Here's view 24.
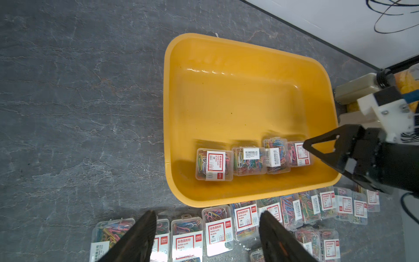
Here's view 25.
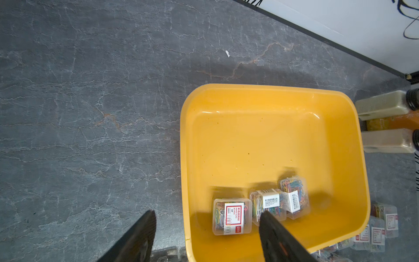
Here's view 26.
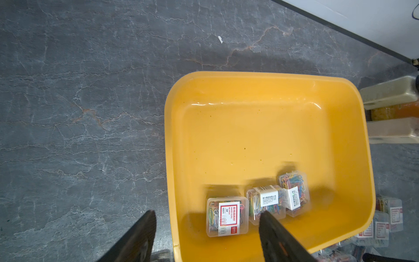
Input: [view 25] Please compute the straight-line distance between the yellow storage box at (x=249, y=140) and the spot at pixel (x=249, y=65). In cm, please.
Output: 15.3
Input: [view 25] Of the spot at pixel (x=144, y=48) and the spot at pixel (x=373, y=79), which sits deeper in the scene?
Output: spot at pixel (x=373, y=79)
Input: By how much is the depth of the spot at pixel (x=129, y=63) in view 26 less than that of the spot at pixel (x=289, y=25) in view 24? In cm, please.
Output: 19.1
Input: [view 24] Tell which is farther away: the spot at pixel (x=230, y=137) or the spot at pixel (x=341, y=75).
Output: spot at pixel (x=341, y=75)
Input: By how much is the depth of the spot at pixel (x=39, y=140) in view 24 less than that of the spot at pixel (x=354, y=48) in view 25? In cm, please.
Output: 22.8
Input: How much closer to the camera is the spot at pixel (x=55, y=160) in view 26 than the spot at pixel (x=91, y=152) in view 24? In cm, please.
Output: 3.3
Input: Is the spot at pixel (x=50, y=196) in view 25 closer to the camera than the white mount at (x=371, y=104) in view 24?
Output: Yes.
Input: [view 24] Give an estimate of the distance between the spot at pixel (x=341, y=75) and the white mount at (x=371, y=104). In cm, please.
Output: 29.2
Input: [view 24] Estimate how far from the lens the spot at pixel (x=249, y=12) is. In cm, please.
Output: 37.5
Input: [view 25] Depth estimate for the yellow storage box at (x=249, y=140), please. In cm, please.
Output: 29.2
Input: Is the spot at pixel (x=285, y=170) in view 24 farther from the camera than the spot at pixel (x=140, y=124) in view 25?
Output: Yes.
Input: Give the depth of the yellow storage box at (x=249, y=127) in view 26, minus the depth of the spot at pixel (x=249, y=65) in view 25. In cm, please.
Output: -4.3
